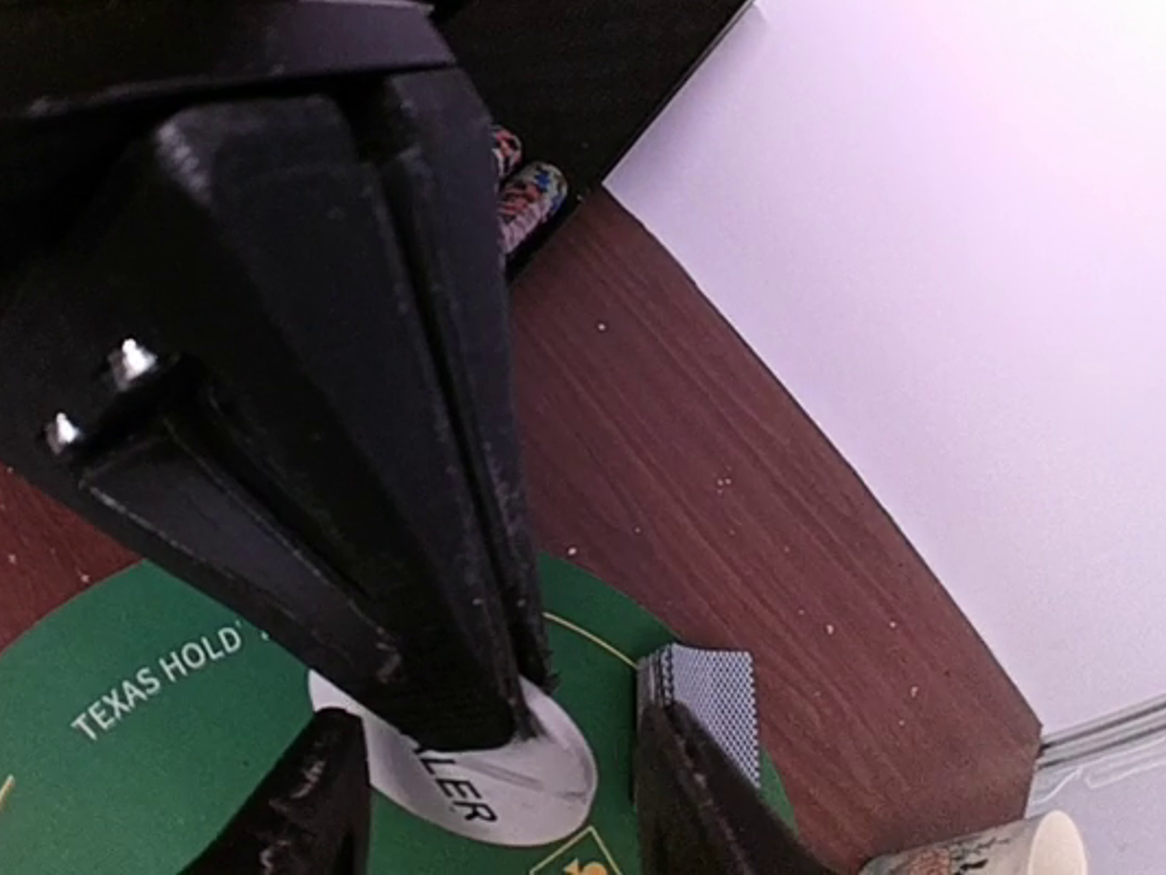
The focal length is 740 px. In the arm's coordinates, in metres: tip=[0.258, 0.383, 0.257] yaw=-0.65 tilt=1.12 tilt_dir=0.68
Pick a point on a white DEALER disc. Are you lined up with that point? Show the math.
White DEALER disc: at (526, 792)
Where the gripper would land if lowered straight down: (500, 743)
Error right in the picture ≈ 0.005 m
Error up in the picture ≈ -0.007 m
Picture right, in the arm's axes = (cos(yaw), sin(yaw)) = (cos(-0.65), sin(-0.65)) = (0.796, -0.605)
Picture up, in the arm's axes = (-sin(yaw), cos(yaw)) = (0.605, 0.796)
Move = error right · picture right + error up · picture up = 0.005 · (0.796, -0.605) + (-0.007) · (0.605, 0.796) = (0.000, -0.009) m
Goal = tip + move = (0.258, 0.383) + (0.000, -0.009) = (0.258, 0.374) m
Length of the move = √(0.000² + (-0.009)²) = 0.009 m
Lined up (within 0.02 m)? 0.009 < 0.02, so yes
